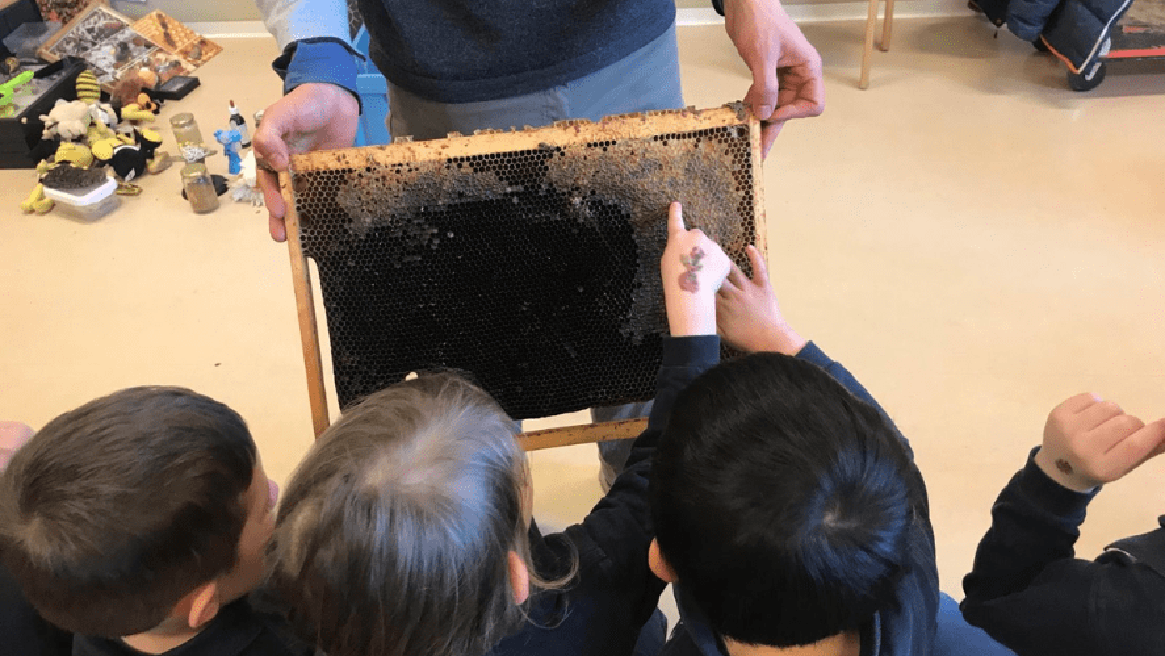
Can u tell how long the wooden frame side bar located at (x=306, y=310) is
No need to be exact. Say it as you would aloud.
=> Eight inches.
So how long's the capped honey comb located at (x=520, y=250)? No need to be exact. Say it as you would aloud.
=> Fourteen inches.
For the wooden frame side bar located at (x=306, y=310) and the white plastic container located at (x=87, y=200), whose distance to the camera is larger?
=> The white plastic container.
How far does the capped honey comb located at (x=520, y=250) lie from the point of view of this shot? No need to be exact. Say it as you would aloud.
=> Thirty-five inches.
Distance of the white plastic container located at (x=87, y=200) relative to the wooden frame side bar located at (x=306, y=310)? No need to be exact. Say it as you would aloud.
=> Thirty-seven inches.
